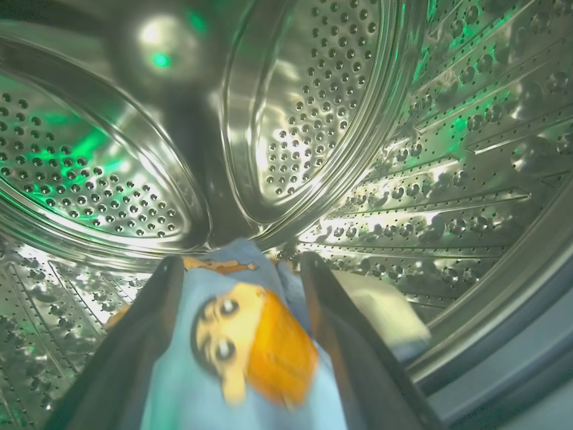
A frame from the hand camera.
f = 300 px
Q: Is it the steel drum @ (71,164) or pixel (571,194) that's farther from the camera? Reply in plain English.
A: Looking at the steel drum @ (71,164) and pixel (571,194), the one further back is the steel drum @ (71,164).
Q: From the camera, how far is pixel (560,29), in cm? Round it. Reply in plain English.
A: Pixel (560,29) appears at a camera distance of 21 centimetres.
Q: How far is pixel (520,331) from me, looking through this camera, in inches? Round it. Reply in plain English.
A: Relative to the camera, pixel (520,331) sits at a depth of 5 inches.
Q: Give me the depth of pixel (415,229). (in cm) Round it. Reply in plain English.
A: In camera coordinates, pixel (415,229) has a depth of 30 centimetres.
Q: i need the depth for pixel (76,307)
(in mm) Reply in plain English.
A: Pixel (76,307) sits 278 millimetres from the camera.
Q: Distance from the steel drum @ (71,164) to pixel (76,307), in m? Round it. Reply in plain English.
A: Taking depth into account, pixel (76,307) and the steel drum @ (71,164) are 0.16 metres apart.
